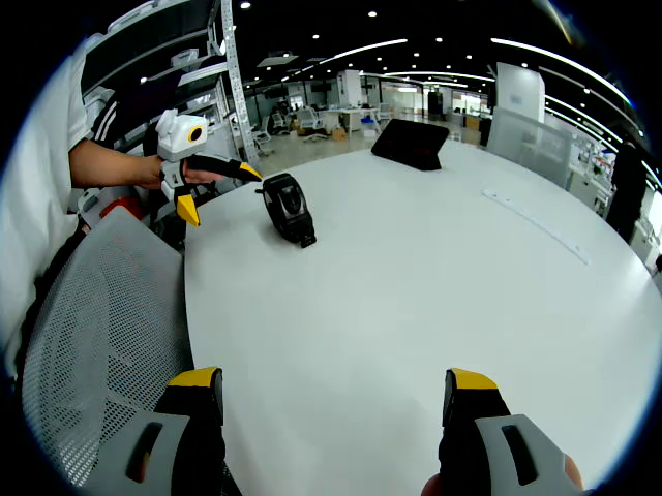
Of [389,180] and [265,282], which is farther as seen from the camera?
[389,180]

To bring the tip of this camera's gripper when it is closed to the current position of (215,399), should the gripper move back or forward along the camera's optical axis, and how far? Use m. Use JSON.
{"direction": "back", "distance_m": 0.049}

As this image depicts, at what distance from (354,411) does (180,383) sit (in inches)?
4.83

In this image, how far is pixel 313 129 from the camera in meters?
4.149

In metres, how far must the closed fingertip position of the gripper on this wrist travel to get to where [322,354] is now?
0.058

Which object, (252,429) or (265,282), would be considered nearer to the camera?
(252,429)

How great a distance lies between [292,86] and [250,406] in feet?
20.552

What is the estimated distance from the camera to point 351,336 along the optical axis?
0.190 meters

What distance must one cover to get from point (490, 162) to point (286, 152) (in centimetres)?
350.7

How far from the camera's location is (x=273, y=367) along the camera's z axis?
17.2 cm

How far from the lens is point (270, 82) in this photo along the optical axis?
3.969 meters

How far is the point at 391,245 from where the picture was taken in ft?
0.914

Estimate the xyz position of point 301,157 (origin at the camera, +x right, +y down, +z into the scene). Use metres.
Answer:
(-0.486, -1.577, 2.987)

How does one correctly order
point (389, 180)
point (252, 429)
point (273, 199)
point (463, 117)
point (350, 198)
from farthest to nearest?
point (463, 117) → point (389, 180) → point (350, 198) → point (273, 199) → point (252, 429)

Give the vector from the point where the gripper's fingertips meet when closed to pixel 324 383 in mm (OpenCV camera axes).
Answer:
(-12, 36, 33)

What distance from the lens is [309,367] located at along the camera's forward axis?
17.1cm

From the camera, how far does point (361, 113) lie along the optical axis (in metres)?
3.889

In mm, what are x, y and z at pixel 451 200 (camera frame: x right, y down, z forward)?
(219, -116, 356)

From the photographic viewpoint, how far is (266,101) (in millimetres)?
4265

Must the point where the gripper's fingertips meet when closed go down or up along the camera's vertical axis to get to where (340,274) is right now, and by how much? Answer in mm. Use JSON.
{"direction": "up", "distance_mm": 49}

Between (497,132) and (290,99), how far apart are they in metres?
5.474

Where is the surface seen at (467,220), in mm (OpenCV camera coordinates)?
(218, -69, 308)

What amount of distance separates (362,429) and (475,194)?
45.3cm

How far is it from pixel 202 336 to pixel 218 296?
0.195 ft

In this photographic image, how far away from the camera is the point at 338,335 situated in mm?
192

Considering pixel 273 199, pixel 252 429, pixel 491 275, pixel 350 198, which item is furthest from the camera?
pixel 350 198

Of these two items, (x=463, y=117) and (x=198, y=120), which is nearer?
(x=198, y=120)
